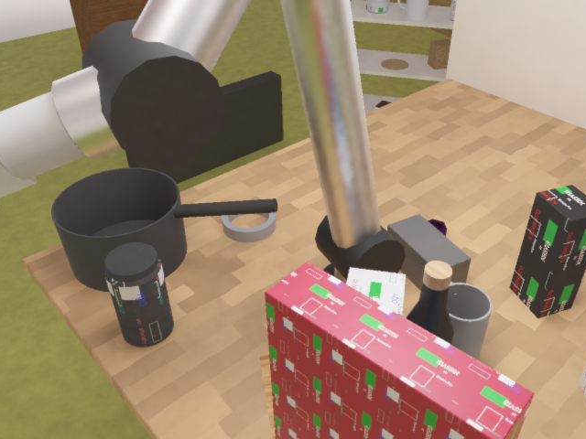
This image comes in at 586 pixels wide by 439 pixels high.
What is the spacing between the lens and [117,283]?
29.86 inches

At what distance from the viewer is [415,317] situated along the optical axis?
64.2 centimetres

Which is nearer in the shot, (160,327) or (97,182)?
(160,327)

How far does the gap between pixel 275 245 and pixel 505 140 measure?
25.84 inches

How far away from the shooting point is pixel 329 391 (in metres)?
0.48

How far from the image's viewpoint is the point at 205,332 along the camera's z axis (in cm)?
85.3

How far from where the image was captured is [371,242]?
2.556 feet

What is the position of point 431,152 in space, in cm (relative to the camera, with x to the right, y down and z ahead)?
(31.7, -15.4, 127.1)

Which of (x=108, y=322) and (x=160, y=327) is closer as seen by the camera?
(x=160, y=327)

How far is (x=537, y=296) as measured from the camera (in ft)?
2.77

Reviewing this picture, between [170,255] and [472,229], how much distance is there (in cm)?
54.8

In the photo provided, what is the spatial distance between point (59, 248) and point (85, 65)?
0.60m

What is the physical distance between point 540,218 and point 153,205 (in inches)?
26.27

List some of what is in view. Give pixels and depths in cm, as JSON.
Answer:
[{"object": "box", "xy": [427, 250], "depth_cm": 88.8}, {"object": "jar", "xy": [139, 294], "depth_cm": 76.7}]

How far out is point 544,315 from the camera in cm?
85.3

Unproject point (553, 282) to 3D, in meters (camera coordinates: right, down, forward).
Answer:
(0.384, 0.093, 0.810)

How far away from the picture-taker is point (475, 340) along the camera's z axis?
72.6cm
